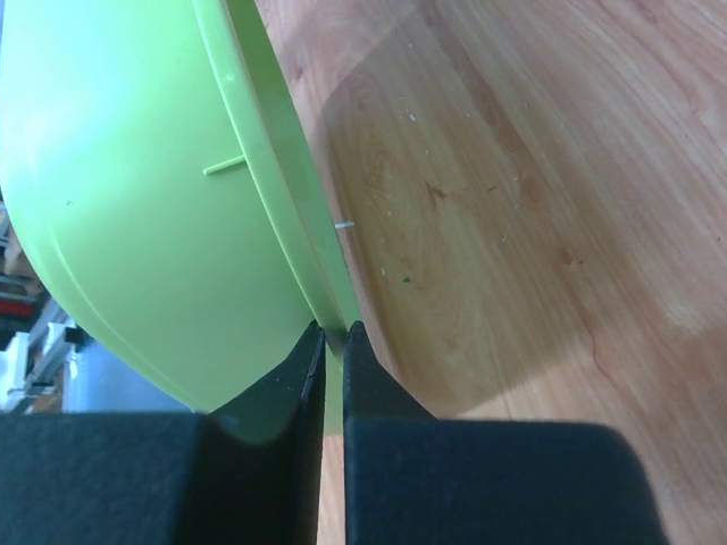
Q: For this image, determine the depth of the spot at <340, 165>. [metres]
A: 0.442 m from the camera.
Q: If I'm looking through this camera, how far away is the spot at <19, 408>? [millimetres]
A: I'd estimate 1001 mm.
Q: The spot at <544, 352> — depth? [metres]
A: It's 0.276 m away.
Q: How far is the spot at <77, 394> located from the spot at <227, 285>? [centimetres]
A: Roughly 84.8 cm in a straight line.
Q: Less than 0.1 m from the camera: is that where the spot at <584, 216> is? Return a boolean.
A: False
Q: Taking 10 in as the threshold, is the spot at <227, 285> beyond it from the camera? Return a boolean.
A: False
